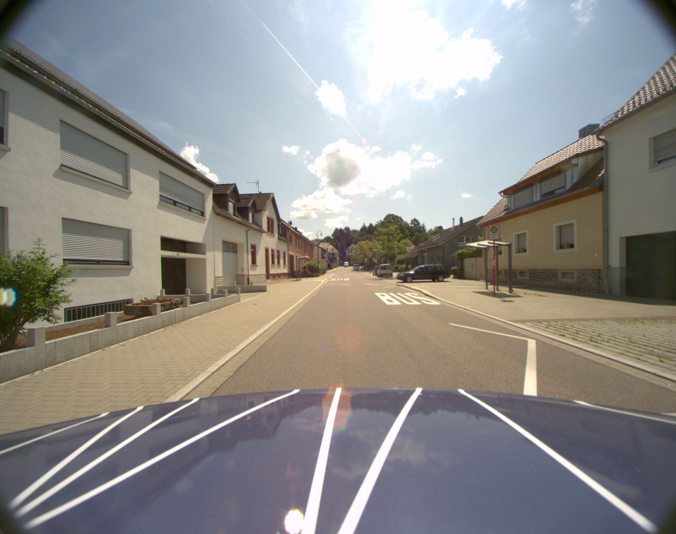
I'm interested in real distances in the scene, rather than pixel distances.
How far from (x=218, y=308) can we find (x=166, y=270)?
6152 mm

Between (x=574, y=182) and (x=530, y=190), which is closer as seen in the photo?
(x=574, y=182)

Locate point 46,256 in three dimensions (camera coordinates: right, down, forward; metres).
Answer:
(-8.06, -0.35, 6.54)

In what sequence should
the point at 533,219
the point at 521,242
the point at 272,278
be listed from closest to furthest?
the point at 533,219 → the point at 521,242 → the point at 272,278

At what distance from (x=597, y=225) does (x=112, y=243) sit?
20.1 meters

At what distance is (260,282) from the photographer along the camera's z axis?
2161 cm

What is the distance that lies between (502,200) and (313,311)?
60.2 feet

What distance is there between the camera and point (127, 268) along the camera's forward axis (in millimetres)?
8978

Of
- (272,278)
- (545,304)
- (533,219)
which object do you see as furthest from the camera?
(272,278)

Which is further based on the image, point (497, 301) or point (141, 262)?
point (141, 262)

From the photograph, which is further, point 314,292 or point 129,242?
point 314,292

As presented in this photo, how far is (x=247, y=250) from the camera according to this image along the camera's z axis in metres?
19.0

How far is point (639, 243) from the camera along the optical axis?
9706 mm

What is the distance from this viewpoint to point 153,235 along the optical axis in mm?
10089

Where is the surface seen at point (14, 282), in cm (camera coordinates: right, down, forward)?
(-546, 21, 399)

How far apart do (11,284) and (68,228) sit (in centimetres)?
434

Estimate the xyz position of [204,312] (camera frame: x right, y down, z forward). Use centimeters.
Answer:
(-434, 138, 763)

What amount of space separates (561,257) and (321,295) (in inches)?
521

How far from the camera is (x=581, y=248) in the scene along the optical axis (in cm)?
1170

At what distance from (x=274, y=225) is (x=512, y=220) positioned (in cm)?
2155

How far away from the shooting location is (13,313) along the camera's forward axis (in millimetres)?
4071

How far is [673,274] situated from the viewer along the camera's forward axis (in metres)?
8.74

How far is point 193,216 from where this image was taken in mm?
12577
